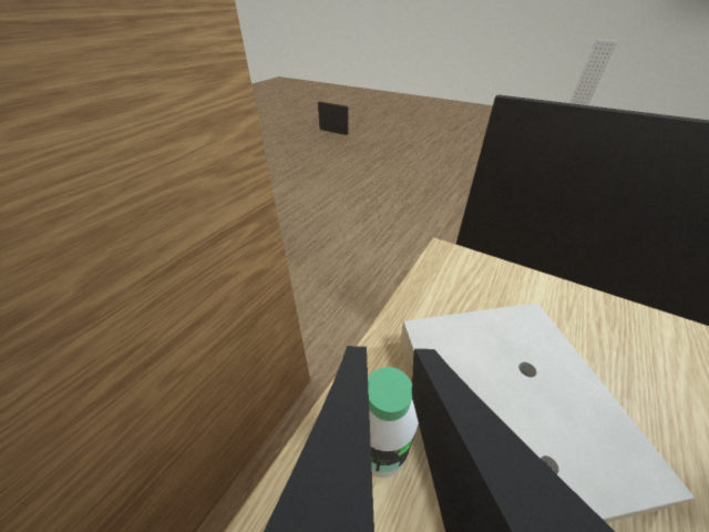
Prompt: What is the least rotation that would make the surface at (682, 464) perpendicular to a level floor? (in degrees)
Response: approximately 90°

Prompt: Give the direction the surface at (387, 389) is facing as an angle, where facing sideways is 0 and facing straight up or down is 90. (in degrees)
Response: approximately 90°

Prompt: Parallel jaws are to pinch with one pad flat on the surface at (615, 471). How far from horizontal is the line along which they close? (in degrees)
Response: approximately 90°

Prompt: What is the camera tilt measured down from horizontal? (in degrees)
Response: approximately 42°

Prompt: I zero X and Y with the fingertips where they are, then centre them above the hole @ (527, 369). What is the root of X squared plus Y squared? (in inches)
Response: approximately 7 inches

